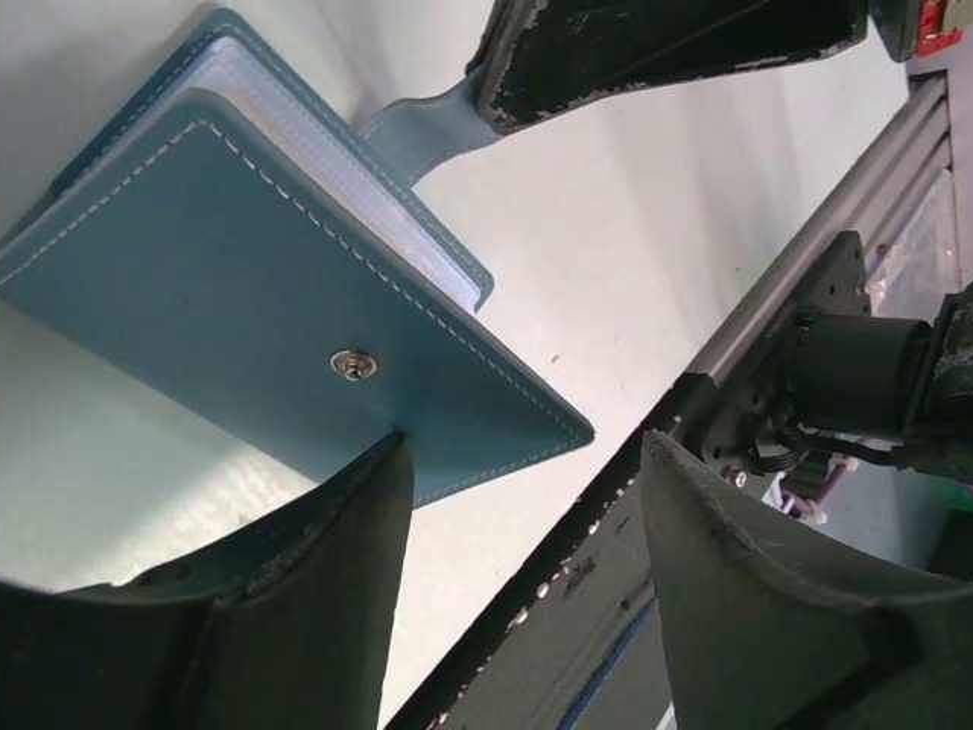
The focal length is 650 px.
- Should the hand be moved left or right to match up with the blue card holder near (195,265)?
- left
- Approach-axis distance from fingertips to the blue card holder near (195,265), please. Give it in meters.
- Roughly 0.005 meters.
